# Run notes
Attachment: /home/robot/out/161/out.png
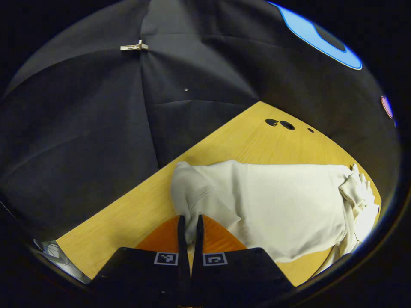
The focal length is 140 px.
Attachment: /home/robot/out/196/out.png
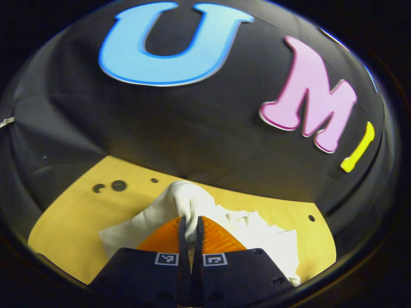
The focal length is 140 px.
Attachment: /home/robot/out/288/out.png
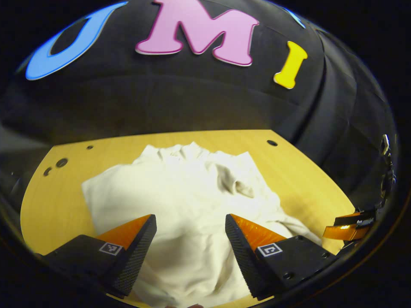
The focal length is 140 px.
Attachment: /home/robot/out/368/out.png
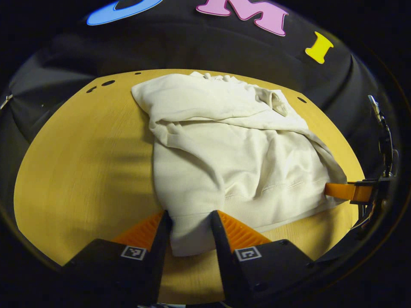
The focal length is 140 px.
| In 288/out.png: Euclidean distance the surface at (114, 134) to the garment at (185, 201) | 34.1 cm |
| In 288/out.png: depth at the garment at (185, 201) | 28.9 cm |
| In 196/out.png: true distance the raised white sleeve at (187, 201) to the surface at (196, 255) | 8.2 cm |
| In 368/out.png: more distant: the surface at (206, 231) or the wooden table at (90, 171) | The wooden table at (90, 171) |
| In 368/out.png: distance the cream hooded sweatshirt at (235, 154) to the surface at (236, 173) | 3.7 cm |
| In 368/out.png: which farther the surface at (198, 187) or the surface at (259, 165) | The surface at (259, 165) |
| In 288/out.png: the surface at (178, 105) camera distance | 39.3 cm |
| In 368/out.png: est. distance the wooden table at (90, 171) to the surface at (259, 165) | 25.5 cm |
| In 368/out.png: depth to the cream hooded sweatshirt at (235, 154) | 19.9 cm |
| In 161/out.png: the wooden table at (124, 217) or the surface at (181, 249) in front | The surface at (181, 249) |
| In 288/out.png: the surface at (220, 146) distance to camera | 48.4 cm |
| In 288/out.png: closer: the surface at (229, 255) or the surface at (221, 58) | The surface at (229, 255) |
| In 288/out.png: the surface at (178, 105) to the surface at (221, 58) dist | 21.4 cm |
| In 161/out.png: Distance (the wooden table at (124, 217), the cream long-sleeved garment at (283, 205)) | 22.3 cm |
